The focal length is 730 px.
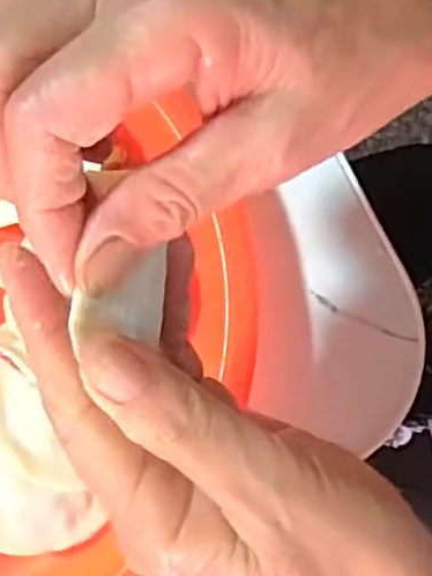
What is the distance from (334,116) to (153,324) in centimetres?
7.2

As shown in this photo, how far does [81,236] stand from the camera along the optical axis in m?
0.18

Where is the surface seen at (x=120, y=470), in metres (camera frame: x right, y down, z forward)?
(-0.025, 0.046, 0.188)

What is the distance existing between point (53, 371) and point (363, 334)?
0.17 meters

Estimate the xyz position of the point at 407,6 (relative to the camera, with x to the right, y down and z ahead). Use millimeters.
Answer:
(46, -69, 180)

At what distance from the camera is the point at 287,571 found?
19.4 cm

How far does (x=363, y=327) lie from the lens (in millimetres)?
321

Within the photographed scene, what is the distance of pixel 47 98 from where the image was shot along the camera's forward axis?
162 millimetres

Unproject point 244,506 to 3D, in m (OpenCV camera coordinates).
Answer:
(0.007, 0.055, 0.189)

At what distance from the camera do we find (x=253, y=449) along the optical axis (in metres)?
0.19

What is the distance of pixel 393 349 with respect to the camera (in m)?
0.32

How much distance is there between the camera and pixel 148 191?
178mm

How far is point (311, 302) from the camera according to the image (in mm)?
323

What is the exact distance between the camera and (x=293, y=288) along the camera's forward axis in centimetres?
32.3
